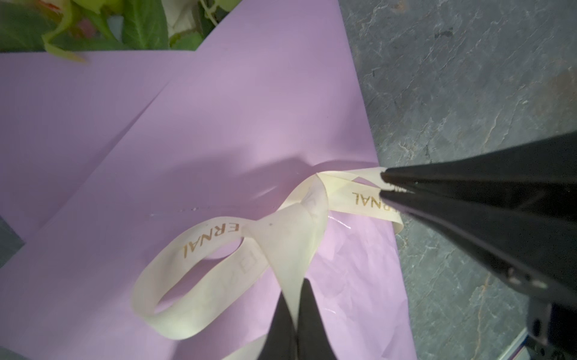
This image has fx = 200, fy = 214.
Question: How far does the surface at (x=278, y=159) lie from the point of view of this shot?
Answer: 14.3 centimeters.

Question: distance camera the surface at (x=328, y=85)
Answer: 15.5 centimeters.

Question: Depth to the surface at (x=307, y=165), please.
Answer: 15.2 centimeters.

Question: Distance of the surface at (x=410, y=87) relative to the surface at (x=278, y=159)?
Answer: 17.2 centimeters.

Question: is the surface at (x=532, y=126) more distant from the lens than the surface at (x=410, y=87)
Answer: Yep.

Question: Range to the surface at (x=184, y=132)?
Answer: 12.2 centimeters.

